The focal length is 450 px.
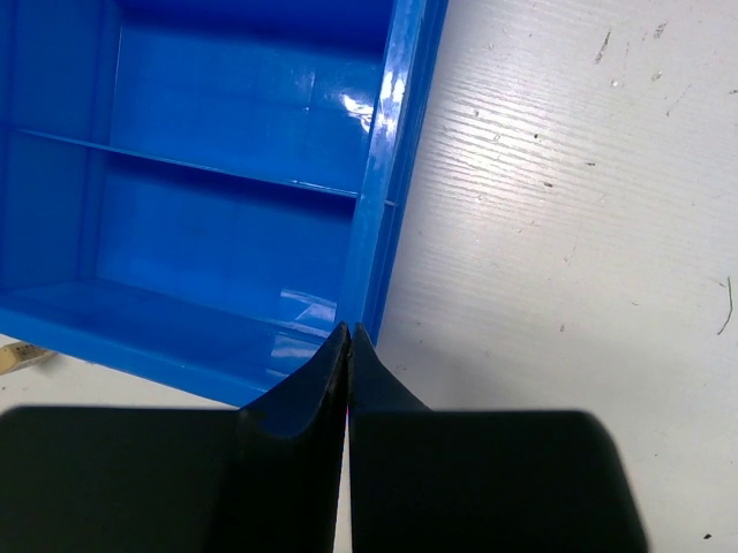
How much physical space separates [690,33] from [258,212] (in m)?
0.229

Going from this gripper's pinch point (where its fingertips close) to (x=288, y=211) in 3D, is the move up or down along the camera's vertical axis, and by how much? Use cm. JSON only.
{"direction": "up", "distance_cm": 5.7}

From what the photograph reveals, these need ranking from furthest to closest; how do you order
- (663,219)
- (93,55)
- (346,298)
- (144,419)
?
(93,55) > (663,219) > (346,298) > (144,419)

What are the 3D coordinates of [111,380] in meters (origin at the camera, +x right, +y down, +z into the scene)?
(-0.170, 0.064, 0.296)

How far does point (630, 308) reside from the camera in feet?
0.736

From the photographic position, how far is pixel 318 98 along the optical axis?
9.47 inches

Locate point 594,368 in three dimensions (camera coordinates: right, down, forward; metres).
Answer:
(0.116, 0.044, 0.231)

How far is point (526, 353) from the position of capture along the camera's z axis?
9.36 inches

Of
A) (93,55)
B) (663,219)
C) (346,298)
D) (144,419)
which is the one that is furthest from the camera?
(93,55)

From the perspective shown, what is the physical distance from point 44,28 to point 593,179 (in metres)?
0.277

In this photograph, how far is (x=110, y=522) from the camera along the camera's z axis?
2.9 cm

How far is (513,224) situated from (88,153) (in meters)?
0.240

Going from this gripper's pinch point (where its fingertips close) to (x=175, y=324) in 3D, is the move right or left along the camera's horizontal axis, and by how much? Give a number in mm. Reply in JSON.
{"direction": "left", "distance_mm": 93}

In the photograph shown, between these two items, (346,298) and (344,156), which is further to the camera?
(344,156)

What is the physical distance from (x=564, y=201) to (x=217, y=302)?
20.0cm

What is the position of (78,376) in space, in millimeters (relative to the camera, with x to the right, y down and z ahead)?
(-195, 62, 301)

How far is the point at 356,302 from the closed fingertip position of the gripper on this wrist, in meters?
0.020

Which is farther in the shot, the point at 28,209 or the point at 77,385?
the point at 77,385

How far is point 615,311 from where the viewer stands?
0.742 ft

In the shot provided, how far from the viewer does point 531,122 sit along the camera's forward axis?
0.224 metres

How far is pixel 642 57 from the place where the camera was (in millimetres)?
211

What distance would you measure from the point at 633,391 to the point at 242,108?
0.257m

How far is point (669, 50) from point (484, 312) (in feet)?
0.494

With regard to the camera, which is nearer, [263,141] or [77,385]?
[263,141]

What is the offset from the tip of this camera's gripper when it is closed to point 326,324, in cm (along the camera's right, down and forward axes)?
(-1.8, 0.6, 10.6)

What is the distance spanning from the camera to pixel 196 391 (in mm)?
187

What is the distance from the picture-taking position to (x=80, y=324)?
8.06 inches
